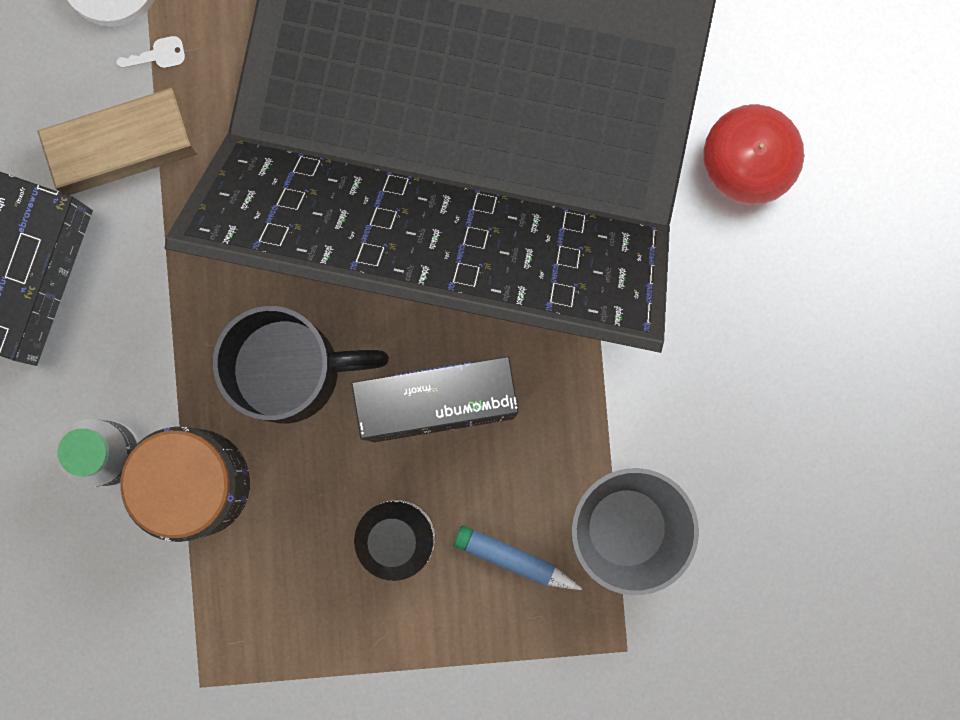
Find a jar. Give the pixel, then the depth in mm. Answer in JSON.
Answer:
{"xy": [184, 483], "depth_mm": 1368}

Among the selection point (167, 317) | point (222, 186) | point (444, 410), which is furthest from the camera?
point (167, 317)

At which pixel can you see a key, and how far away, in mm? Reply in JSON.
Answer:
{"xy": [158, 54], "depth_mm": 1495}

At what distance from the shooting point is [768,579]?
1.483 meters

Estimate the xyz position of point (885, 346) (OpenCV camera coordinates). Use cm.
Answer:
(27.3, -0.9, 149.0)

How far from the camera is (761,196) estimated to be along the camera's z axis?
145.0 centimetres

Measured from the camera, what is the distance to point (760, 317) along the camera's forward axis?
1.491 m

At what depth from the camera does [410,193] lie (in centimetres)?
144.7

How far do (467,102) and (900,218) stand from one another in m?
0.303

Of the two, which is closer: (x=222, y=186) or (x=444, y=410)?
(x=444, y=410)

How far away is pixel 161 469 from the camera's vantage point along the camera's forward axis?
1368mm

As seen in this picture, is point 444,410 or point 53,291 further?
point 53,291

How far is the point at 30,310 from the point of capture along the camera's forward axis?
4.642 ft

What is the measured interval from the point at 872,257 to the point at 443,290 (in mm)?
335

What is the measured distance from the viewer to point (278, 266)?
131.8 centimetres

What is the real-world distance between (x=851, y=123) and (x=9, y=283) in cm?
57.0

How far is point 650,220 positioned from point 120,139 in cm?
35.5

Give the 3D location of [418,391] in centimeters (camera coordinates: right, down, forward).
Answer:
(-3.6, 1.9, 130.7)

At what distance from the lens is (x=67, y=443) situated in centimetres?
137.9
